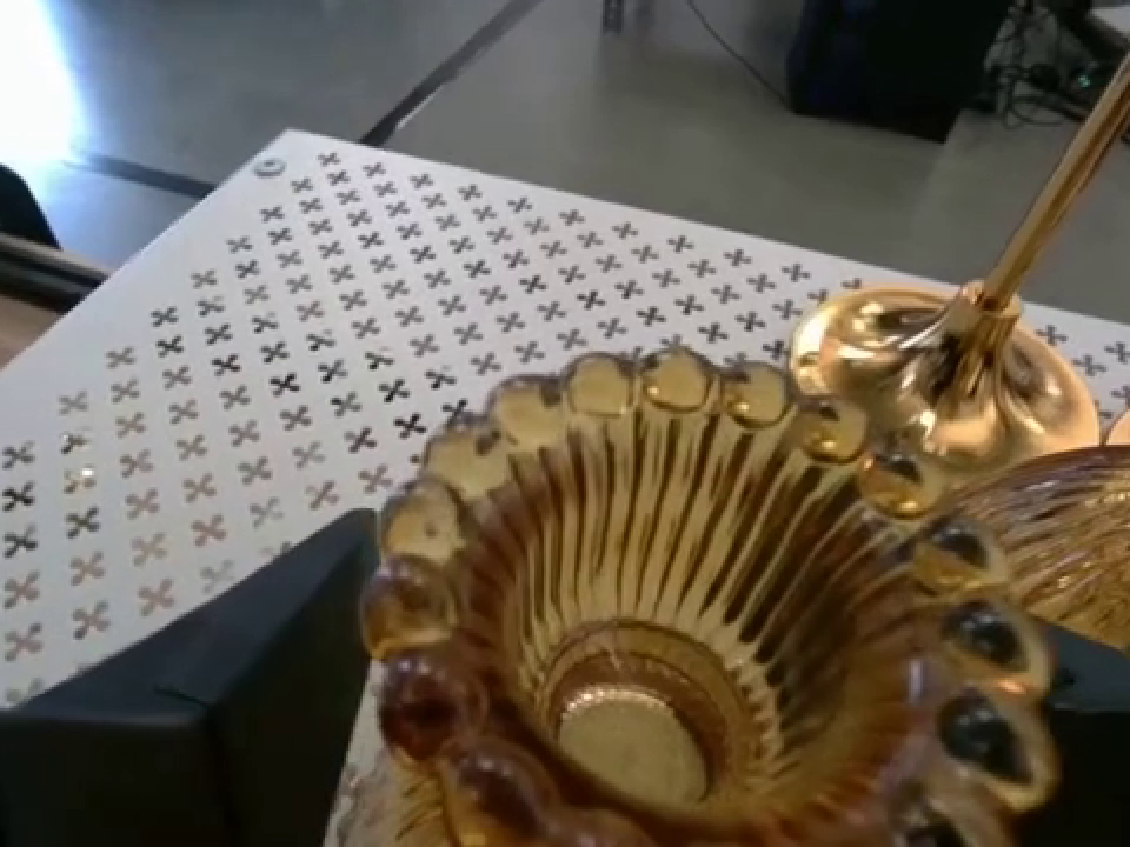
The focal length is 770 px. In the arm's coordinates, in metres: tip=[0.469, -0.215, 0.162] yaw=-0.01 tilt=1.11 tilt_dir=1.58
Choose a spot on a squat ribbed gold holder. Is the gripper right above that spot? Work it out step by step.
Squat ribbed gold holder: pixel (693, 598)
Where the gripper would land: (588, 553)
Error right in the picture ≈ 0.012 m
Error up in the picture ≈ -0.013 m
Picture right, in the arm's axes = (cos(yaw), sin(yaw)) = (cos(-0.01), sin(-0.01)) = (1.000, -0.010)
Picture up, in the arm's axes = (-sin(yaw), cos(yaw)) = (0.010, 1.000)
Move = error right × picture right + error up × picture up = 0.012 × (1.000, -0.010) + (-0.013) × (0.010, 1.000) = (0.012, -0.013) m
New position = tip + move = (0.469, -0.215) + (0.012, -0.013) = (0.481, -0.228) m
Length of the move = √(0.012² + (-0.013)²) = 0.018 m
Lined up (within 0.02 m)? 0.018 < 0.02, so yes
